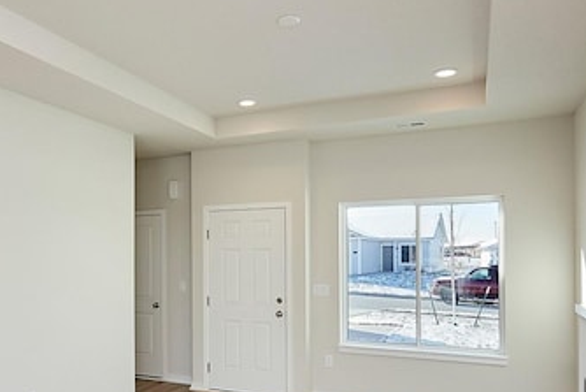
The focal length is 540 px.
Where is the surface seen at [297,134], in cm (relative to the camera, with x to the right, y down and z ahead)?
(0, -59, 560)

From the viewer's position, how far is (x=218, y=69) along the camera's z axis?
420 cm

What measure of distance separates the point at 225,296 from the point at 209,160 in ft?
5.01

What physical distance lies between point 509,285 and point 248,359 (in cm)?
262

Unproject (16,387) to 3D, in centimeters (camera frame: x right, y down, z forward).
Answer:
(-202, 140, 358)

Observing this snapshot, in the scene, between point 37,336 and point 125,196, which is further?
point 125,196

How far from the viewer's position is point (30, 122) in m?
3.91

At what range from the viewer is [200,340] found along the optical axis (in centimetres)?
596

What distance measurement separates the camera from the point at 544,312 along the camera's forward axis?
522cm

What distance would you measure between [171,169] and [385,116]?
263cm

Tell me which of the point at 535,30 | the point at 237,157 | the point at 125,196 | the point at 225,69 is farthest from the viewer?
the point at 237,157

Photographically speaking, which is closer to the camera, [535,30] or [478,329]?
[535,30]

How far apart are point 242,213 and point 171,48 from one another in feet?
8.30

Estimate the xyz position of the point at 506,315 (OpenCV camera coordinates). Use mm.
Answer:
(1890, 1114, 5319)

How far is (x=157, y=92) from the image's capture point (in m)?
4.55

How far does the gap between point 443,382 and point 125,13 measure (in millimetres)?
4359

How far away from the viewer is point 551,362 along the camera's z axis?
517 centimetres

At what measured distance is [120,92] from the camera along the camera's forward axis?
402 centimetres

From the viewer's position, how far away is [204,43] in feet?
12.1

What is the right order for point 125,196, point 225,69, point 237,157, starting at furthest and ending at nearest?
1. point 237,157
2. point 125,196
3. point 225,69

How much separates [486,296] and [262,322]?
2182 mm

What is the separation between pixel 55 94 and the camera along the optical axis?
386 centimetres

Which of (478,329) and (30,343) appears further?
(478,329)
